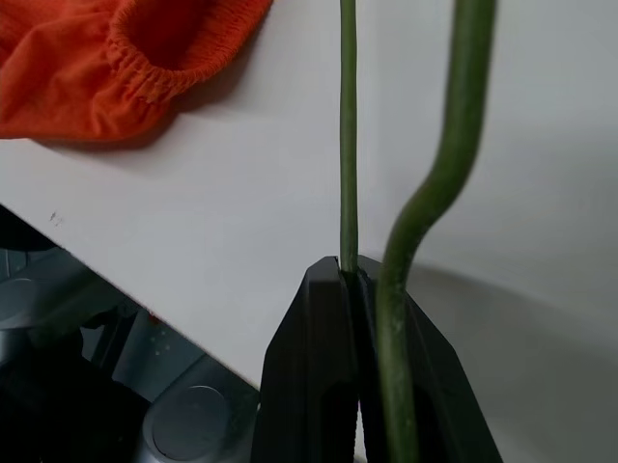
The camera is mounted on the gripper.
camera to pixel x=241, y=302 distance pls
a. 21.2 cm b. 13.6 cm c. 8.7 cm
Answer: b
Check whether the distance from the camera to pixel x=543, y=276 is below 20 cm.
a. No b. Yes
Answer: b
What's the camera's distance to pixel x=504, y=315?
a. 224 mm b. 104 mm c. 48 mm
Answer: b
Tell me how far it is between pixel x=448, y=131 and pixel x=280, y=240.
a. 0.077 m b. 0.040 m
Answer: a
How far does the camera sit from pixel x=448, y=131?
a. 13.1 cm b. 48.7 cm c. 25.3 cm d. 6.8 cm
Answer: d
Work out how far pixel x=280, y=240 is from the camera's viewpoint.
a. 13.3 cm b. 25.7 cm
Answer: a
